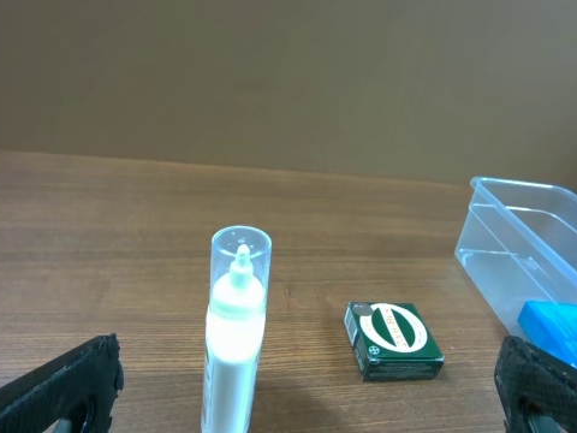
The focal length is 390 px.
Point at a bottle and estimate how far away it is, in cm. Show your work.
Location: (226, 407)
Edge pixels: (206, 328), (264, 332)
Size in the image = sqrt((264 - 206)**2 + (332 - 328)**2) = 58 px
Actual size ~ 2.8 cm
Distance = focal length * actual size / size in the image = 390 * 2.8 / 58 = 18.8 cm
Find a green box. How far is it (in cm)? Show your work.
Location: (397, 350)
Edge pixels: (349, 342), (433, 339)
Size in the image = sqrt((433 - 349)**2 + (342 - 339)**2) = 84 px
Actual size ~ 6.8 cm
Distance = focal length * actual size / size in the image = 390 * 6.8 / 84 = 31.6 cm
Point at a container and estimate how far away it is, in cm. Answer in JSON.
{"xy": [543, 245], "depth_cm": 32.8}
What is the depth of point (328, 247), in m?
0.46
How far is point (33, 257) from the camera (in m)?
0.36
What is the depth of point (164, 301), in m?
0.34
